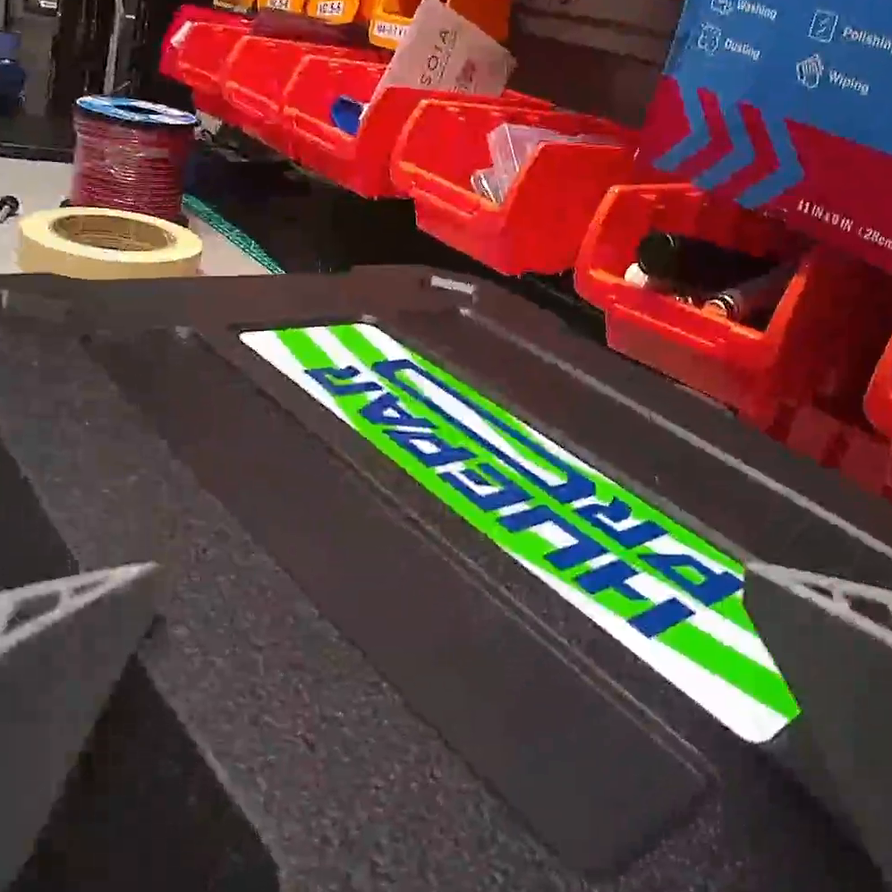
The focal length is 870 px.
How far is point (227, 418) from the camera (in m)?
0.17
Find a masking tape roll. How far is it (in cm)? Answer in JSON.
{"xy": [73, 243], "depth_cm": 52.3}
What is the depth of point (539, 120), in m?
0.53
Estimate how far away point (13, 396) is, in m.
0.16
